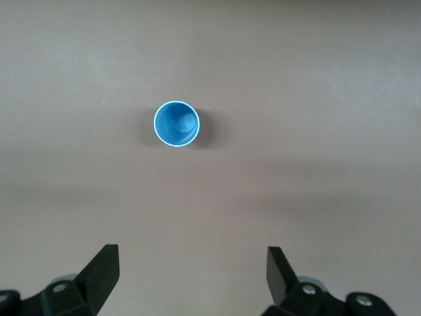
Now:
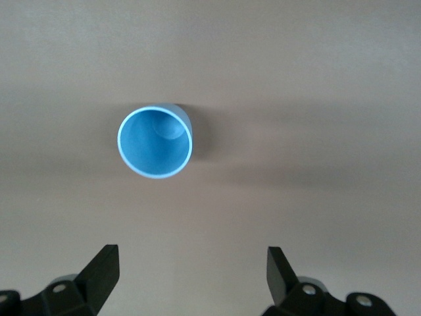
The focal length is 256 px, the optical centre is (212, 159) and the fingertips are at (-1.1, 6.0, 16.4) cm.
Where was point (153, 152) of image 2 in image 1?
[172, 135]
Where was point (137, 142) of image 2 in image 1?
[163, 127]
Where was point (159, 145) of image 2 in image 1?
[175, 134]
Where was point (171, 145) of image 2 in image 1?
[183, 134]
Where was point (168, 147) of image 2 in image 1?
[181, 135]
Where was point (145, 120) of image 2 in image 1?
[168, 116]
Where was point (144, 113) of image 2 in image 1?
[170, 108]
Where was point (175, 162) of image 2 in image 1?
[187, 139]
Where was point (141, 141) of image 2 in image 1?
[165, 128]
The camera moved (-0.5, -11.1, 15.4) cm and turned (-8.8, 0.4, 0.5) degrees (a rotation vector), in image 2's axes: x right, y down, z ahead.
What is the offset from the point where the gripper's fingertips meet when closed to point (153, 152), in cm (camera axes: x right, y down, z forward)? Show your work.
In image 1: (172, 135)
Lens distortion: small
With the camera's turn undone = (172, 135) rotated by (8.8, -0.4, -0.5) degrees = (169, 95)
Parallax in y = 95 - 152 = -57 px
Pixels from centre = 95 - 159 = -64 px
Depth = (focal length * move down - pixels from centre * move ahead) / parallax = (256 * (-11.1) - (-64) * 15.4) / (-57) = (-2841.6 - (-985.6)) / (-57) = -1856 / (-57) = 32.6 cm
Right of the camera = (x - centre x) * depth / focal length = (153 - 212) * 32.6 / 256 = -7.5 cm
Down from the camera = (y - centre y) * depth / focal length = (152 - 159) * 32.6 / 256 = -0.9 cm
Offset = (right, down, depth) - fingertips = (-7.5, -0.9, 32.6) - (-1.1, 6.0, 16.4) = (-6.4, -6.9, 16.2) cm
Between the fingers? no
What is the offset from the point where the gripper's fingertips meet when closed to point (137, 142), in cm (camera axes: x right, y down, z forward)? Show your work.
In image 1: (163, 127)
Lens distortion: small
With the camera's turn undone = (163, 127) rotated by (8.8, -0.4, -0.5) degrees = (159, 86)
Parallax in y = 86 - 142 = -56 px
Pixels from centre = 86 - 159 = -73 px
Depth = (focal length * move down - pixels from centre * move ahead) / parallax = (256 * (-11.1) - (-73) * 15.4) / (-56) = (-2841.6 - (-1124.2)) / (-56) = -1717.4 / (-56) = 30.7 cm
Right of the camera = (x - centre x) * depth / focal length = (137 - 212) * 30.7 / 256 = -9.0 cm
Down from the camera = (y - centre y) * depth / focal length = (142 - 159) * 30.7 / 256 = -2.0 cm
Offset = (right, down, depth) - fingertips = (-9.0, -2.0, 30.7) - (-1.1, 6.0, 16.4) = (-7.9, -8.0, 14.3) cm
Between the fingers? no
